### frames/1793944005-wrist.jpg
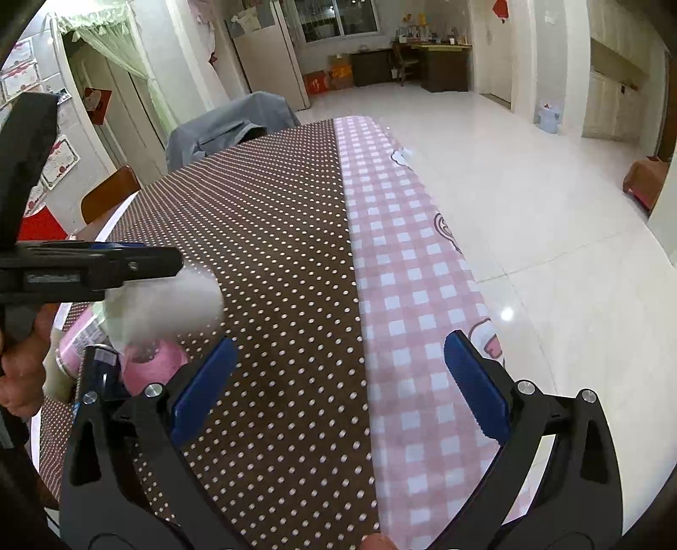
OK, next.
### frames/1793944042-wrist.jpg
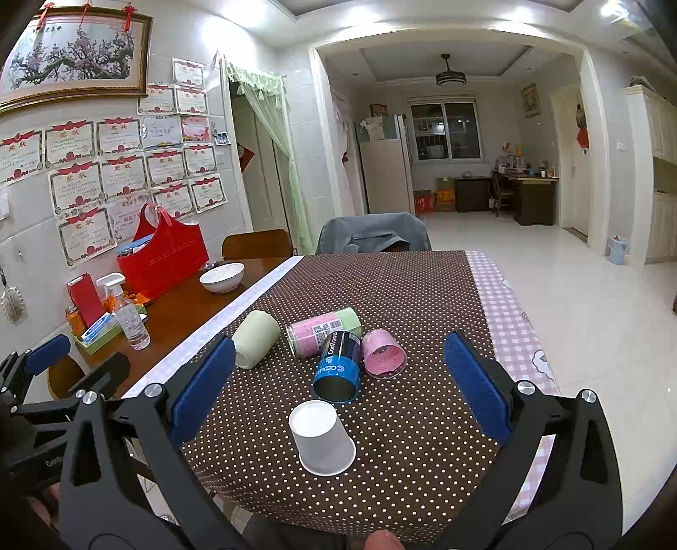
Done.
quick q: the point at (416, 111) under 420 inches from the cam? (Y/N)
Y
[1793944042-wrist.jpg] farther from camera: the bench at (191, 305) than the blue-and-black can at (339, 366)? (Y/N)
Y
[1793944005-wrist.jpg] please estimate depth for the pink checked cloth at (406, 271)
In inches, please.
9.0 inches
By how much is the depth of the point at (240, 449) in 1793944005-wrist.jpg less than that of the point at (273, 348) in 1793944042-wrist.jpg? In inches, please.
14.0 inches
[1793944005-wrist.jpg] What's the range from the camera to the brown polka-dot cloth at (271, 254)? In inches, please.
11.0 inches
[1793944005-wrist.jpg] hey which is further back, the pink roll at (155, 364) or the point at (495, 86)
the point at (495, 86)
